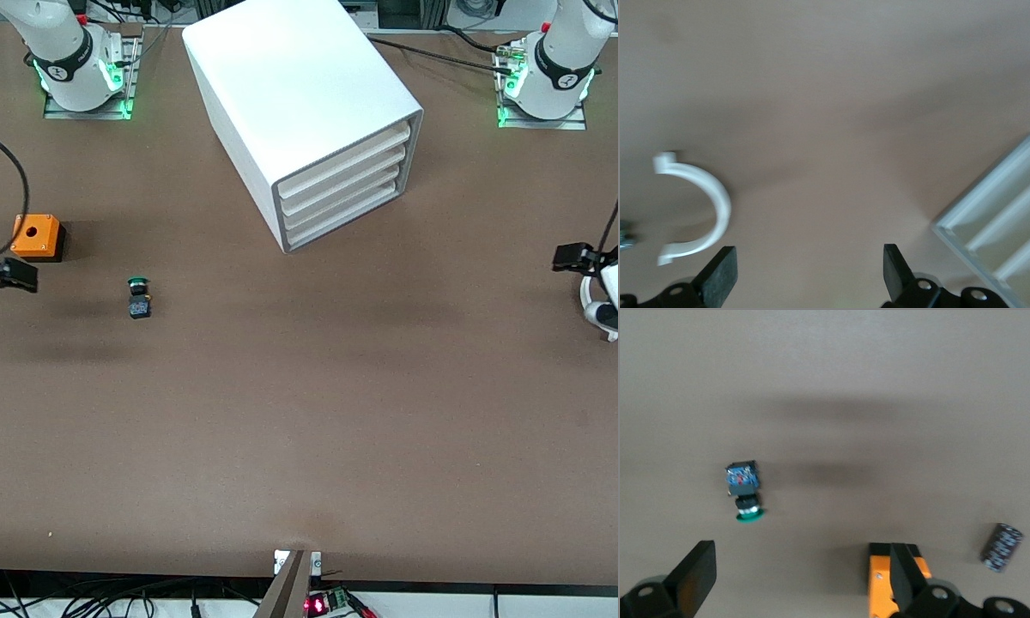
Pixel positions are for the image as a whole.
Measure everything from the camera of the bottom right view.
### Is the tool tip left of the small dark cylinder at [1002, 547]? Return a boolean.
true

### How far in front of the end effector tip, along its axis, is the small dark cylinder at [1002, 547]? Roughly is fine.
22 cm

